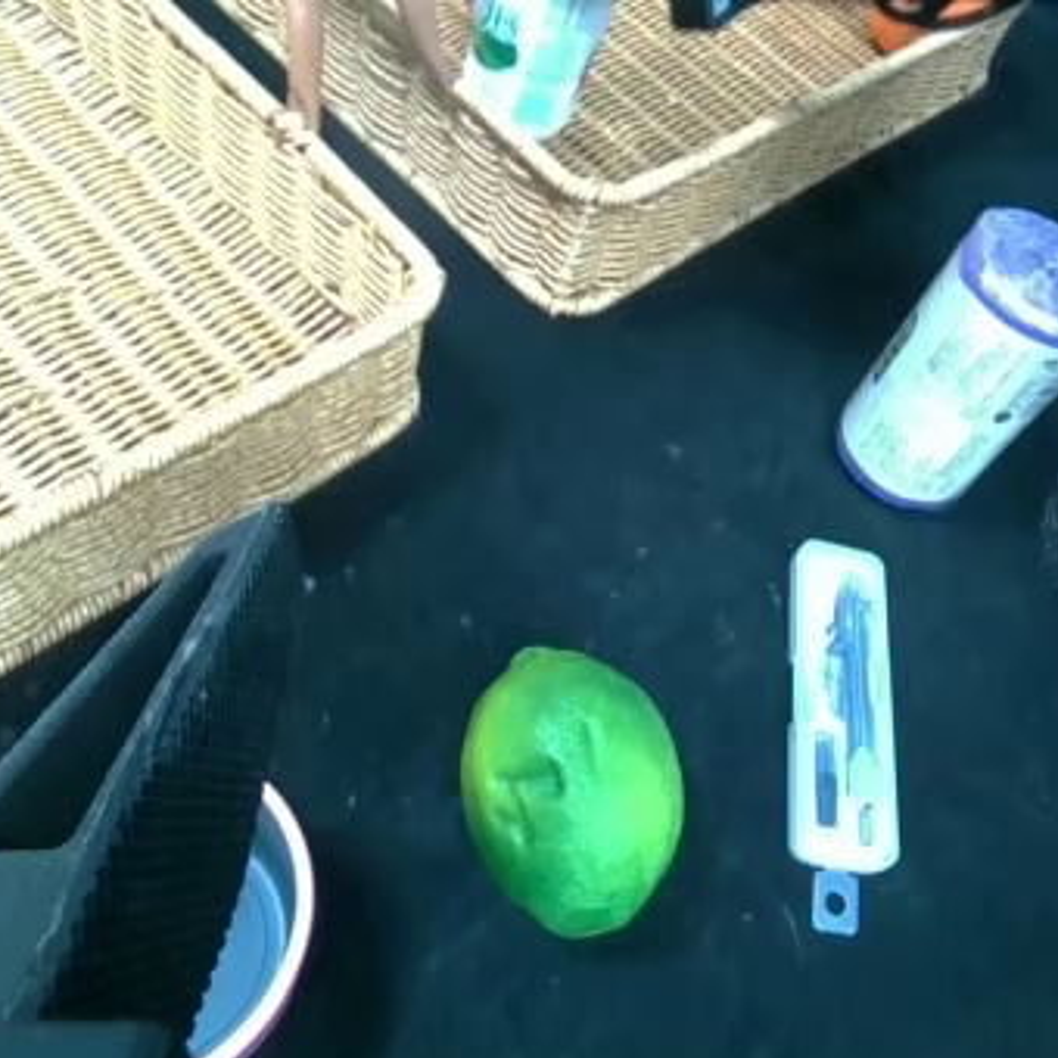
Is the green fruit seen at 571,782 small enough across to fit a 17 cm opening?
yes

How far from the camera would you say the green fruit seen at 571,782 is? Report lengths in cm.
Its depth is about 27.6 cm.

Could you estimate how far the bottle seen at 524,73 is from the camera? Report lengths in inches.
Roughly 16.1 in from the viewpoint.

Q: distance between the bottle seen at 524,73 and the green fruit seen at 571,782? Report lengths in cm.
29.3 cm

